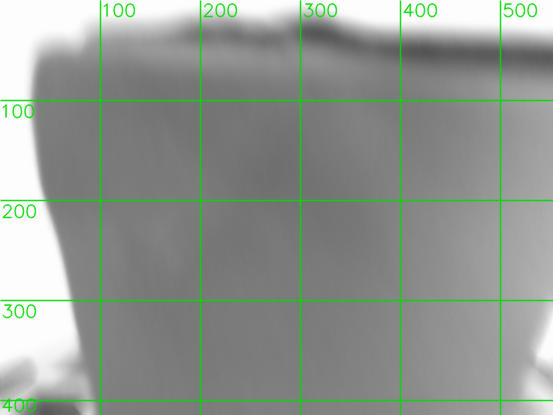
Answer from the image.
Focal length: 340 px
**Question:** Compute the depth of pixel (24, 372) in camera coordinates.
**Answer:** About 6.3 centimetres.

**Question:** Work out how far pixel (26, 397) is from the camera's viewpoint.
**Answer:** Estimated at 5.6 centimetres.

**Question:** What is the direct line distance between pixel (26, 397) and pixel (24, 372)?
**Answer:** Close to 0.9 centimetres.

